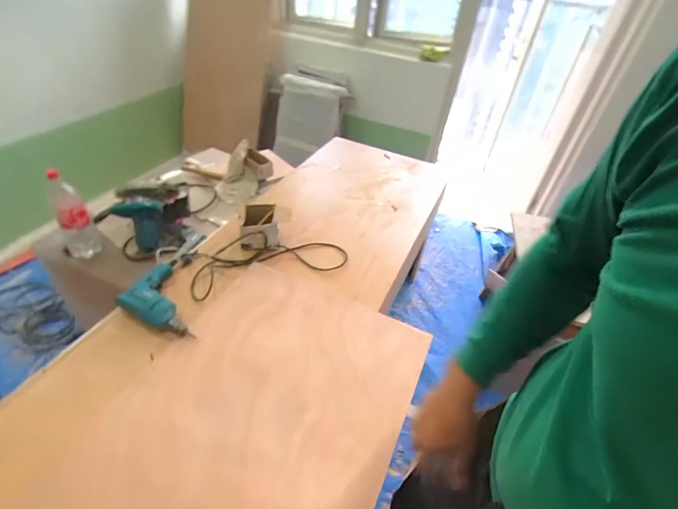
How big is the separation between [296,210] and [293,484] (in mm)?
870

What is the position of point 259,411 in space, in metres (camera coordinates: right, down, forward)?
(-0.172, 0.337, 0.799)

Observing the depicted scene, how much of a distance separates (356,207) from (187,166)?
0.81 metres

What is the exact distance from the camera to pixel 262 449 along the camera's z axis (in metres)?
0.75

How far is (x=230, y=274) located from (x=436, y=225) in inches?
66.52

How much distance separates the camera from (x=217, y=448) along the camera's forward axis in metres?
0.73

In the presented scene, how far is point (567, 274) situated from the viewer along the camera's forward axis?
0.42 metres

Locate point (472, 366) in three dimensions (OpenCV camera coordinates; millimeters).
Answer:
(175, 147, 486)

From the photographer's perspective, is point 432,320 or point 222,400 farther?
point 432,320

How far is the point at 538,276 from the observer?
442mm

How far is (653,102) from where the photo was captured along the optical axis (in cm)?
24.4

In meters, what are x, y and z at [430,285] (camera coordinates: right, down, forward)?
(0.497, 0.169, 2.016)

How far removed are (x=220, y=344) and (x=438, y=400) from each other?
0.54 metres

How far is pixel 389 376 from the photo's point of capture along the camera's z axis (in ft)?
2.91

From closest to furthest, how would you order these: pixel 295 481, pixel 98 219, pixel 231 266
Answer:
1. pixel 295 481
2. pixel 231 266
3. pixel 98 219

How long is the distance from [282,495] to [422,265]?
62.95 inches

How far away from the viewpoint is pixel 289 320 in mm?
945

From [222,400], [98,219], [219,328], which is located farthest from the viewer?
[98,219]

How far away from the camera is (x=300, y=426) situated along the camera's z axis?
0.79 m

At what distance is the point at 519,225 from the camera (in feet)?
5.51

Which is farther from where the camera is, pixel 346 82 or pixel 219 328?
pixel 346 82

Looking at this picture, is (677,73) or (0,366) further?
(0,366)

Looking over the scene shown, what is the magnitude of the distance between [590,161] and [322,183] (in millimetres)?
1636
